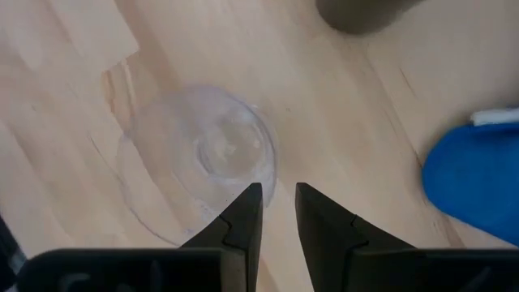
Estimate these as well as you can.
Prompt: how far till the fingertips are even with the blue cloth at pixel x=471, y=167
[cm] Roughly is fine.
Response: 6 cm

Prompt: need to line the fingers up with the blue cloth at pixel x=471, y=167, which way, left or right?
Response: Right

